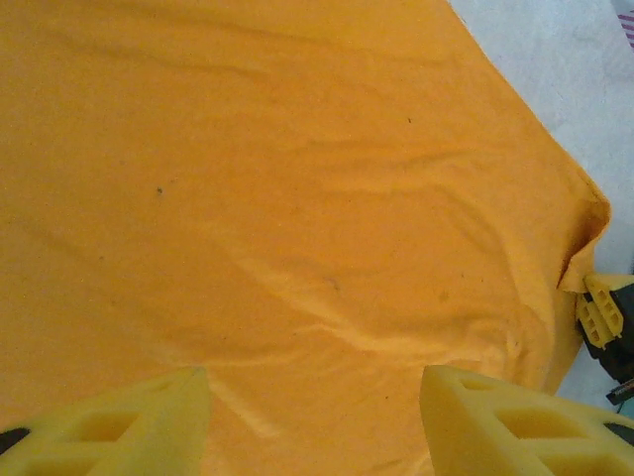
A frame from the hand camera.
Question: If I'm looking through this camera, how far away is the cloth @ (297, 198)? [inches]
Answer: 8.8 in.

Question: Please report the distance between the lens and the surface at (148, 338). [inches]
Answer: 7.7 in.

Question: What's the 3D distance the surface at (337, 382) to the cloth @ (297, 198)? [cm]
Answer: 12.4 cm.

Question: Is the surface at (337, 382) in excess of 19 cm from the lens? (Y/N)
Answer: Y.

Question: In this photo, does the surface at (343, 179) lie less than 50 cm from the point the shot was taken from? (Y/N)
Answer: Y.

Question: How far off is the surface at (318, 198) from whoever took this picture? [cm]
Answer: 23.0 cm.

